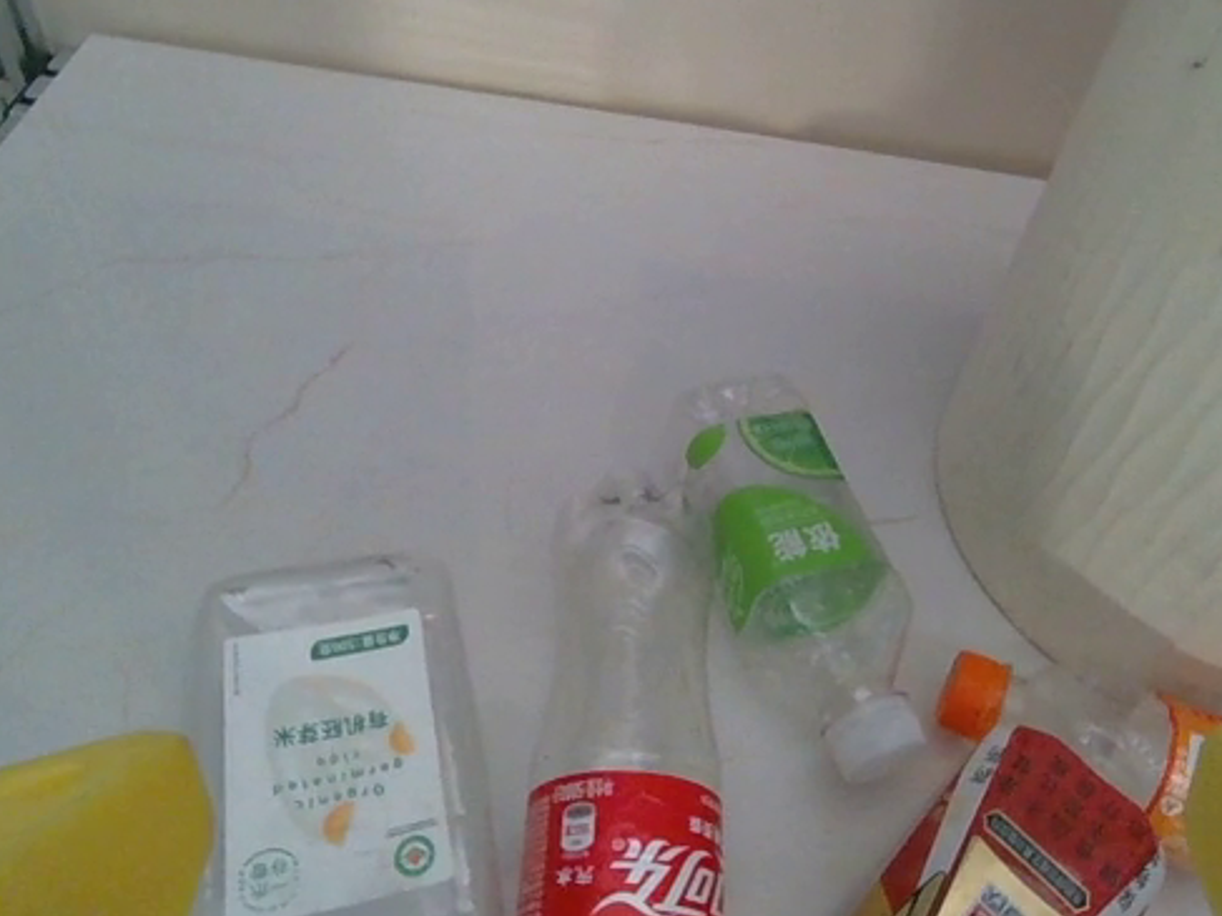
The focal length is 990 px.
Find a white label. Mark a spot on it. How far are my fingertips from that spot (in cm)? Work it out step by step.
Where the fingertips would meet: at (698, 779), depth ≈ 9.4 cm
White label: at (332, 751), depth ≈ 29.1 cm
Ahead = object depth − fingertip depth = 29.1 − 9.4 = 19.7 cm
Right of the fingertips ≈ -10.5 cm
Down from the fingertips ≈ 6.6 cm
Straight-line distance = √(ahead² + right² + down²) = √(19.7² + (-10.5)² + 6.6²) = 23.3 cm
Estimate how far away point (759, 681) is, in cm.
37.6
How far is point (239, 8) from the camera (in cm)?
57.0
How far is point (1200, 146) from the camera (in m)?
0.264
